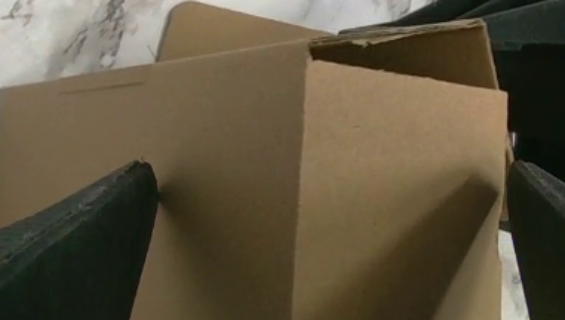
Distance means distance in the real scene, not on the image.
Query: Distance of pixel (x=190, y=28) relative to pixel (x=389, y=180)? Write numbers in words.
Result: twenty-one centimetres
Query: Which of the two, pixel (x=476, y=199) or pixel (x=340, y=310), is further from the camera?
Result: pixel (x=476, y=199)
Query: Say whether pixel (x=22, y=165) is located less than 41 centimetres from the camera that shot this.
Result: yes
Query: Find the distance between pixel (x=389, y=180) and the camera. Write numbers in words.
Result: thirteen centimetres
Query: Tell me how far into the scene pixel (x=76, y=171) sits, measured from the camera. Write numbers in words.
Result: nineteen centimetres
Query: Work out which of pixel (x=190, y=28) and pixel (x=177, y=246) is closer to the camera.
Result: pixel (x=177, y=246)
